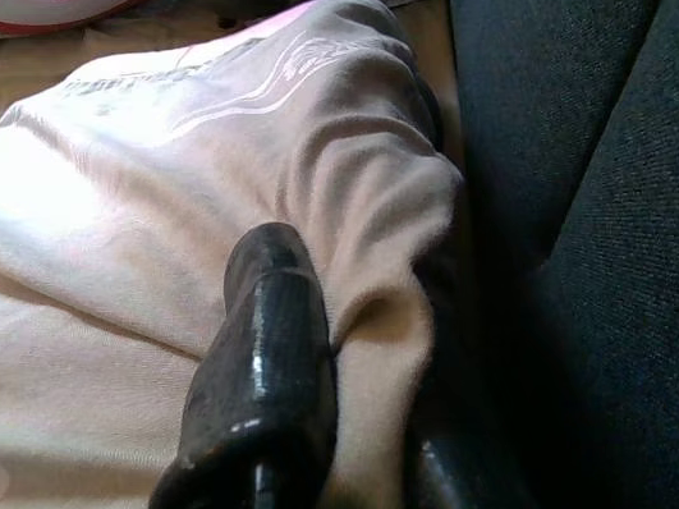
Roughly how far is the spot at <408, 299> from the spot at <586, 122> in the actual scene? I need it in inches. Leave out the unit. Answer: 5.4
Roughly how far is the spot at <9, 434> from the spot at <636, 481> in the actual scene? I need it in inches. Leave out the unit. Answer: 5.8
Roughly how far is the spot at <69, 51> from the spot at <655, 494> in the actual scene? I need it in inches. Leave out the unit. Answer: 31.0
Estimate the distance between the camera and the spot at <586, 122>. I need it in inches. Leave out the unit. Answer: 6.8
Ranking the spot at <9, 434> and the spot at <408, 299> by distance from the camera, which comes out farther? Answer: spot at <9, 434>
